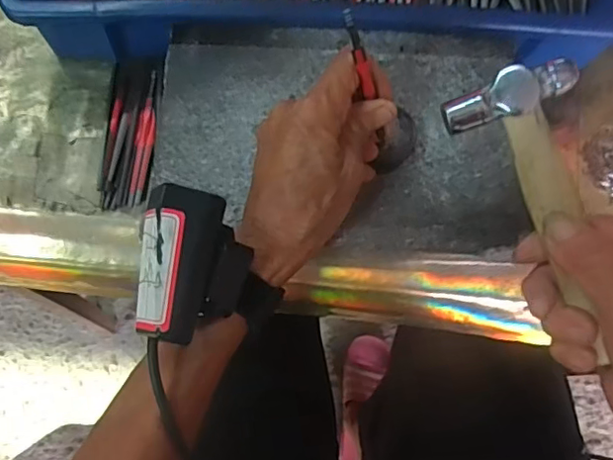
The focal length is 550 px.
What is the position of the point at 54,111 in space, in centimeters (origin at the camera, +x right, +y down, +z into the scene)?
(-19.4, -9.1, 41.3)

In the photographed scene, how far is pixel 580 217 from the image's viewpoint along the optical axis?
0.985ft

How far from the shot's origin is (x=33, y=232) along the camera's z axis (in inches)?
15.31

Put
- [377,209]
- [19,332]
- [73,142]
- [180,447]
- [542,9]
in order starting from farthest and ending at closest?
[19,332] > [542,9] > [73,142] > [377,209] > [180,447]

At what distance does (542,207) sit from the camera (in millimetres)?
304

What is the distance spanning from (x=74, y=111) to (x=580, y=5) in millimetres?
380

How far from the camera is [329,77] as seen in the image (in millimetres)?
281

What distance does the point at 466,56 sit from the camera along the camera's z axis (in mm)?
403

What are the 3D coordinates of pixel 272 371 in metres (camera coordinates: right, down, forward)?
(-0.032, 0.127, 0.486)

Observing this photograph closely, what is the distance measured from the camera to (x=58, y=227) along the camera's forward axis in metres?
0.391

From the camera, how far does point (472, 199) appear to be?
14.82 inches

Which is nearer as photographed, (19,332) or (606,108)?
(606,108)

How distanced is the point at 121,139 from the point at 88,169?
3.5cm

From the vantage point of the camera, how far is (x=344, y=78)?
284mm

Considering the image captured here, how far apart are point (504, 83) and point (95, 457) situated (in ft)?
0.897

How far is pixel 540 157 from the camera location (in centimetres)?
30.7

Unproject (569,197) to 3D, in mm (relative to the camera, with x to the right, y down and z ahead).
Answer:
(127, -14, 305)

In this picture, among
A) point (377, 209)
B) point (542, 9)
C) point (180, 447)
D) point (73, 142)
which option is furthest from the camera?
point (542, 9)

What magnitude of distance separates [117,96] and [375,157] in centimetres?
20.3

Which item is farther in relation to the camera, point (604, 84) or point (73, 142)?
point (604, 84)

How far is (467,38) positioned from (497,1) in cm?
5.7

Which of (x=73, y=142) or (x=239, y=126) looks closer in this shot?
(x=239, y=126)
